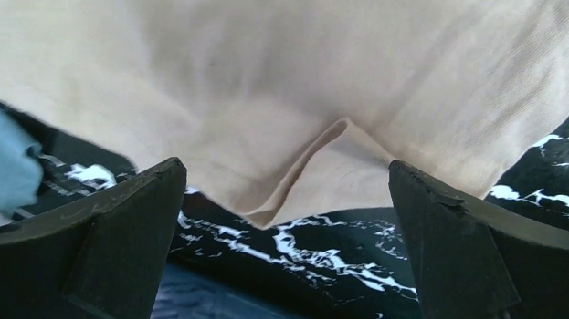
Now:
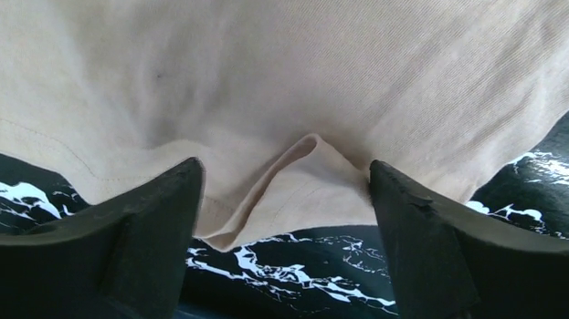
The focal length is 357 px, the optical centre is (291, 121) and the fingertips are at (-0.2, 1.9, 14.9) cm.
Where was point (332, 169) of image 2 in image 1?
[364, 150]
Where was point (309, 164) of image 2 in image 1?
[342, 146]
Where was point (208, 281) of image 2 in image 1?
[249, 265]
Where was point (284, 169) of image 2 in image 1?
[319, 151]
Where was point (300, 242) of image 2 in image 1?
[335, 226]
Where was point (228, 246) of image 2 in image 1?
[268, 224]
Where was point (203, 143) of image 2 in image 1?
[247, 126]
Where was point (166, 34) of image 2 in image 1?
[219, 28]
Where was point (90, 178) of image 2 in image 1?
[150, 158]
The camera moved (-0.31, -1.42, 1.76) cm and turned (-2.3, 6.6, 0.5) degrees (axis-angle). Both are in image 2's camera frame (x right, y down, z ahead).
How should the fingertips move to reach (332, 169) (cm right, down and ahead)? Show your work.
In image 1: (364, 150)
Lens distortion: small
With the camera's turn undone = (364, 150) rotated by (2.3, -6.6, -0.5) degrees = (322, 135)
Shift in y = 135 − 169 = -34 px
Pixels from centre = 135 − 121 = 14 px
Depth = (focal length × move down − pixels from centre × move ahead) ÷ shift = (357 × (-1.42) − 14 × 1.76) ÷ (-34) = (-506.94 − 24.64) ÷ (-34) = -531.58 ÷ (-34) = 15.6 cm
Right of the camera = (x − centre x) × depth ÷ focal length = (332 − 291) × 15.6 ÷ 357 = 1.8 cm
Down from the camera = (y − centre y) × depth ÷ focal length = (169 − 121) × 15.6 ÷ 357 = 2.1 cm
From the fingertips = (right, down, depth) − fingertips = (1.8, 2.1, 15.6) − (-0.2, 1.9, 14.9) = (2.0, 0.2, 0.7) cm
If I closed now, would that point be between the fingertips? yes
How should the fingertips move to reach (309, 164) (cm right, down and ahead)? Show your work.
In image 1: (342, 146)
Lens distortion: small
With the camera's turn undone = (342, 146) rotated by (2.3, -6.6, -0.5) degrees = (301, 131)
Shift in y = 131 − 164 = -33 px
Pixels from centre = 131 − 121 = 10 px
Depth = (focal length × move down − pixels from centre × move ahead) ÷ shift = (357 × (-1.42) − 10 × 1.76) ÷ (-33) = (-506.94 − 17.6) ÷ (-33) = -524.54 ÷ (-33) = 15.9 cm
Right of the camera = (x − centre x) × depth ÷ focal length = (309 − 291) × 15.9 ÷ 357 = 0.8 cm
Down from the camera = (y − centre y) × depth ÷ focal length = (164 − 121) × 15.9 ÷ 357 = 1.9 cm
From the fingertips = (right, down, depth) − fingertips = (0.8, 1.9, 15.9) − (-0.2, 1.9, 14.9) = (1.0, 0.0, 1.0) cm
If I closed now, would that point be between the fingertips? maybe
